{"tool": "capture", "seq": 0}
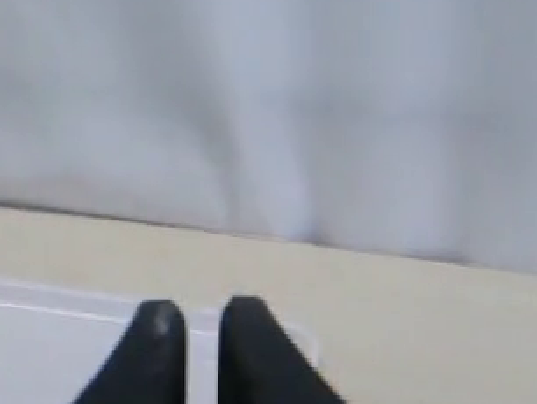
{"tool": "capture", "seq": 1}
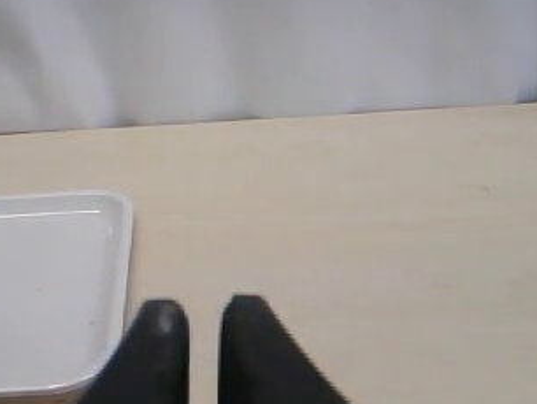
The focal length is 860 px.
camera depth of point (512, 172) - 64.8 cm.
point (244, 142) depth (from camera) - 70.2 cm.
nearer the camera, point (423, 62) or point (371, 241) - Point (371, 241).
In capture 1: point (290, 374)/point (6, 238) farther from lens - Point (6, 238).
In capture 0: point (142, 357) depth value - 9.6 cm.
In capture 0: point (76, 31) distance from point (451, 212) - 31.2 cm.
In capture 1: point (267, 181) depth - 64.0 cm.
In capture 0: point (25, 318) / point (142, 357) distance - 50.3 cm.
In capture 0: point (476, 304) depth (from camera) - 63.4 cm.
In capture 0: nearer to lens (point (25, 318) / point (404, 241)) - Point (25, 318).
